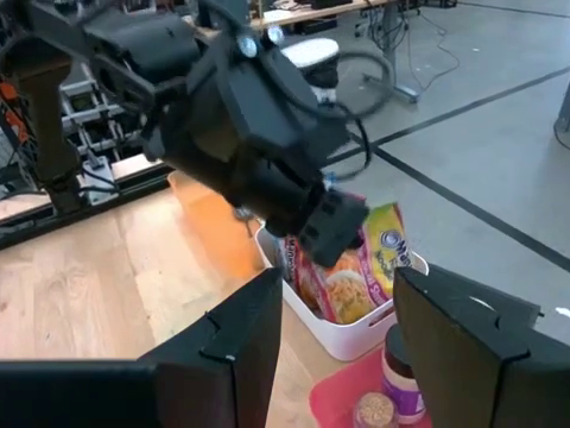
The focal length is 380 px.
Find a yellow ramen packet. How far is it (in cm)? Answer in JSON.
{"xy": [352, 287], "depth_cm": 41.9}
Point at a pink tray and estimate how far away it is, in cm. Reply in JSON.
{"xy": [339, 391], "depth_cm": 36.5}
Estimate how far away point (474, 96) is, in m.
2.954
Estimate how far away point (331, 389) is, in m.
0.362
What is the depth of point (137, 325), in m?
0.510
